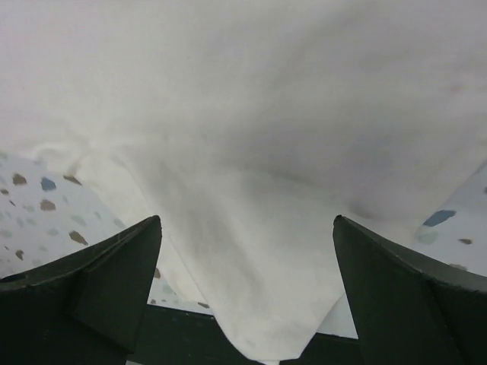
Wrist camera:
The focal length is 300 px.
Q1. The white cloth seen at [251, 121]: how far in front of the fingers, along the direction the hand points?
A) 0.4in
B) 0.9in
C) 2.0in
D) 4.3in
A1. C)

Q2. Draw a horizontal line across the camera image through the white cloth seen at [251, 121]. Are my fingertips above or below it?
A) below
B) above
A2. A)

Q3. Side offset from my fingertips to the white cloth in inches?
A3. right by 0.1in

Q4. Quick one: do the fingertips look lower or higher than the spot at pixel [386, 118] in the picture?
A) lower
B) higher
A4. A)

